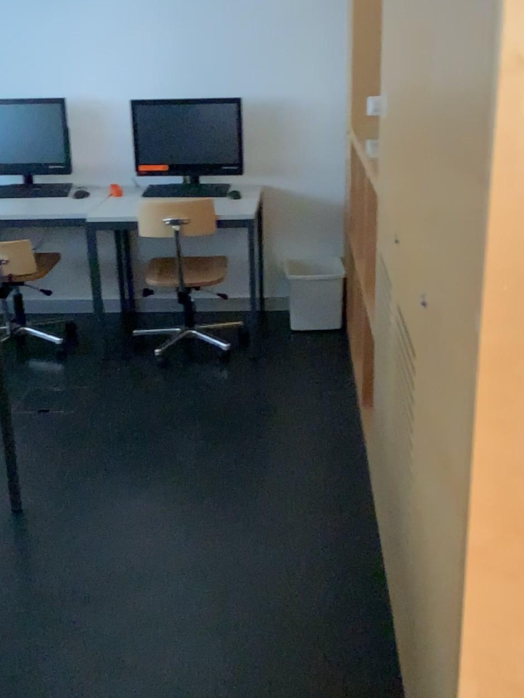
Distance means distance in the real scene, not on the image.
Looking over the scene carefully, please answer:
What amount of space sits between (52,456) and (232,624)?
1270 millimetres

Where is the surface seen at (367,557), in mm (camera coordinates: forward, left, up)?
(2733, -322, -638)

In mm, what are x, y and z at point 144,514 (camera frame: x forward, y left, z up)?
(3008, 397, -563)

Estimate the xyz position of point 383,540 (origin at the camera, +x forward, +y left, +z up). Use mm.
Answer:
(2390, -326, -513)

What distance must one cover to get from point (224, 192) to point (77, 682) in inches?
113

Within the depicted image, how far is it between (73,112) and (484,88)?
4.01 m

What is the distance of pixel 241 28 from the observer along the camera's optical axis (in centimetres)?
463

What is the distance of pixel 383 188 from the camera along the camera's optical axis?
227 cm

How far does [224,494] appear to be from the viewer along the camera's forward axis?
10.3 ft

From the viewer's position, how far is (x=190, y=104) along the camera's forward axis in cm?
462

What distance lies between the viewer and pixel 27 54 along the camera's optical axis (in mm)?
4727

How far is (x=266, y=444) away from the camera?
3499 millimetres

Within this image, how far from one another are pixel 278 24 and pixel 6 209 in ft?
5.59

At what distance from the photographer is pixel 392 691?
2.17m

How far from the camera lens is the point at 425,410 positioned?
193cm

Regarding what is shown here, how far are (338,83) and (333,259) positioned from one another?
94cm

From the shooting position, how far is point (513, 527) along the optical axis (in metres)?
1.33
